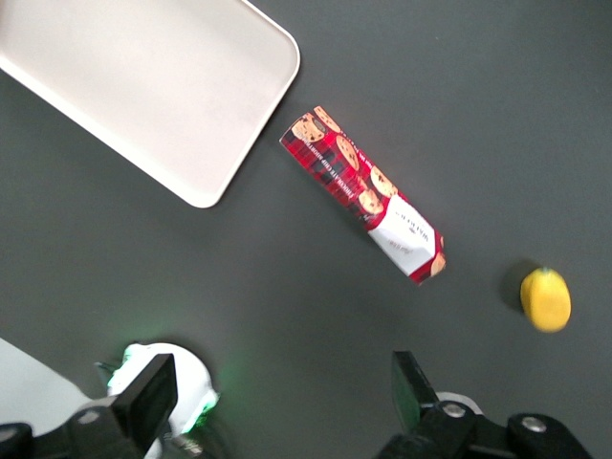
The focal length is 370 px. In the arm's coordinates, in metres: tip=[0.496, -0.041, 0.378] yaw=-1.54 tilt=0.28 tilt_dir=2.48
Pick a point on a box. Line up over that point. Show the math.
Box: at (363, 195)
Where the gripper would land: (339, 191)
Error right in the picture ≈ 0.028 m
Error up in the picture ≈ -0.005 m
Picture right, in the arm's axes = (cos(yaw), sin(yaw)) = (cos(-1.54), sin(-1.54)) = (0.031, -1.000)
Picture up, in the arm's axes = (-sin(yaw), cos(yaw)) = (1.000, 0.031)
Move = error right × picture right + error up × picture up = 0.028 × (0.031, -1.000) + (-0.005) × (1.000, 0.031) = (-0.004, -0.028) m
New position = tip + move = (0.496, -0.041) + (-0.004, -0.028) = (0.492, -0.069) m
Distance to move = √((-0.004)² + (-0.028)²) = 0.028 m
Already lined up (within 0.02 m)? 0.028 ≥ 0.02, so no
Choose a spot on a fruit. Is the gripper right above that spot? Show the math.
Fruit: at (545, 300)
Where the gripper would land: (339, 191)
Error right in the picture ≈ 0.257 m
Error up in the picture ≈ -0.140 m
Picture right, in the arm's axes = (cos(yaw), sin(yaw)) = (cos(-1.54), sin(-1.54)) = (0.031, -1.000)
Picture up, in the arm's axes = (-sin(yaw), cos(yaw)) = (1.000, 0.031)
Move = error right × picture right + error up × picture up = 0.257 × (0.031, -1.000) + (-0.140) × (1.000, 0.031) = (-0.132, -0.261) m
New position = tip + move = (0.496, -0.041) + (-0.132, -0.261) = (0.364, -0.302) m
Distance to move = √((-0.132)² + (-0.261)²) = 0.292 m
Lined up (within 0.02 m)? 0.292 ≥ 0.02, so no
